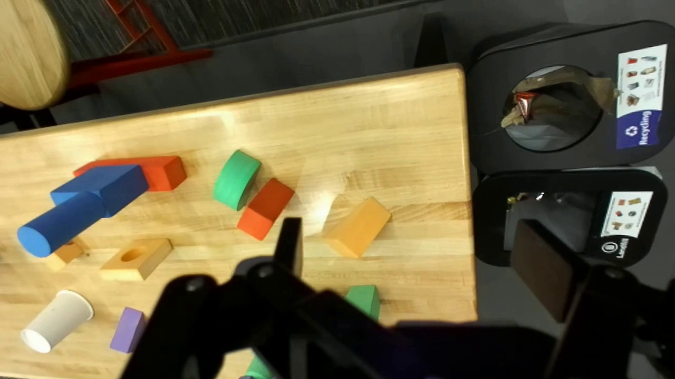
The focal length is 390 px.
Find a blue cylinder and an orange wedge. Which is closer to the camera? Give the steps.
Blue cylinder: pixel (60, 223), depth: about 39.5 cm
Orange wedge: pixel (358, 227), depth: about 47.7 cm
Compare the depths: 39.5 < 47.7
Answer: blue cylinder
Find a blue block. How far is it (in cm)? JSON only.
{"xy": [103, 186], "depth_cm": 45.0}
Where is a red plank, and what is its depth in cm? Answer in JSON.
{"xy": [167, 172], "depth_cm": 50.8}
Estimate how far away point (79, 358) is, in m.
0.85
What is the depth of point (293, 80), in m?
1.51
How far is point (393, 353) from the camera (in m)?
0.07
